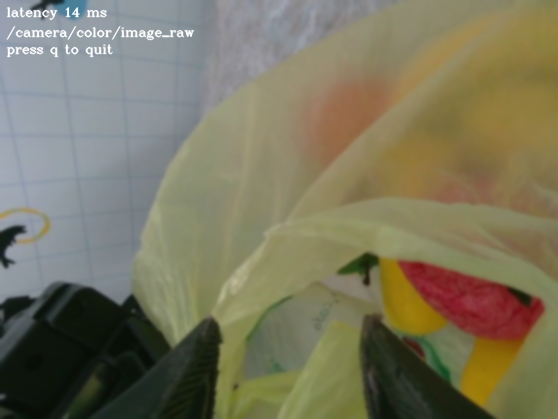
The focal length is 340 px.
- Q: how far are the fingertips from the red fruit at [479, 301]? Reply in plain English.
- approx 77 millimeters
